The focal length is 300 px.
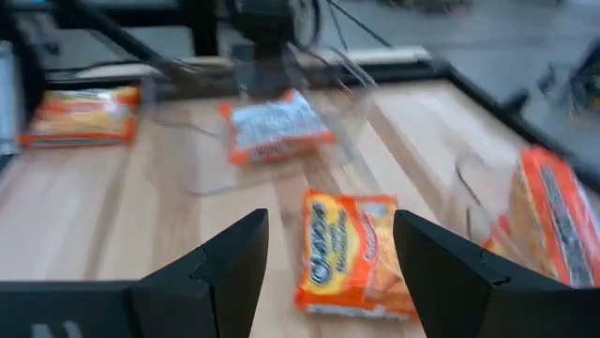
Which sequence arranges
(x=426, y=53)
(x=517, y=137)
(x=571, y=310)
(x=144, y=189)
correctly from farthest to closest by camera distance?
(x=426, y=53), (x=517, y=137), (x=144, y=189), (x=571, y=310)

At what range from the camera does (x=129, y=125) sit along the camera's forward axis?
45.7 centimetres

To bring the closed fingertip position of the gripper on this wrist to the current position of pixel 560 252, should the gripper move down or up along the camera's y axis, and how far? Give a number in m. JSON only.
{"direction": "down", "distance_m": 0.031}

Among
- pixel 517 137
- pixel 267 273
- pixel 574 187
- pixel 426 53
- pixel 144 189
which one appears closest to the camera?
pixel 574 187

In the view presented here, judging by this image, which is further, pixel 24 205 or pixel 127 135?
pixel 127 135

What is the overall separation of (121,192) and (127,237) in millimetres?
72

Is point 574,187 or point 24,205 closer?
point 574,187

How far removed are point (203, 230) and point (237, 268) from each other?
10.95 inches

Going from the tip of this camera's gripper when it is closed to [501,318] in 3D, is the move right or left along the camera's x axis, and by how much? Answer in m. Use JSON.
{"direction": "right", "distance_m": 0.027}

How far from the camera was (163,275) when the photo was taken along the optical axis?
61 millimetres

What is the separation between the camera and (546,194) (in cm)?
21.1

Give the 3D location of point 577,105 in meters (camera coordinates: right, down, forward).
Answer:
(2.434, -0.584, 2.704)

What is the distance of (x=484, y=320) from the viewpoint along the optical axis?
2.44 inches

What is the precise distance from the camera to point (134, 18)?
0.795 meters

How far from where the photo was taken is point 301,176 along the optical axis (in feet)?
1.313

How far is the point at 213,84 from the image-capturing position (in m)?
0.530

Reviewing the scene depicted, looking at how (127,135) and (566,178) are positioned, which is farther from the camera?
(127,135)

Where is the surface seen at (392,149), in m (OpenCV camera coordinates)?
(0.129, -0.032, 0.453)

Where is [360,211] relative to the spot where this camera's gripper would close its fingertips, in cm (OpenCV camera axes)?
(3.7, 1.6, 15.3)

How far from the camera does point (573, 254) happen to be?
0.182 metres

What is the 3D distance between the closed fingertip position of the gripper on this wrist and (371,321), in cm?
19.6

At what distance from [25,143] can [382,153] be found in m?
0.503

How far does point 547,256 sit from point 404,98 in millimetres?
438

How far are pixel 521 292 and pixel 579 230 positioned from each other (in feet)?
0.617

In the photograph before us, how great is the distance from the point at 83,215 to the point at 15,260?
2.64 inches

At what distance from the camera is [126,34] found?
1.500 ft

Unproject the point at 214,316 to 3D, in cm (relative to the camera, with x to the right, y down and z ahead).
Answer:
(-1.7, 2.8, 5.9)
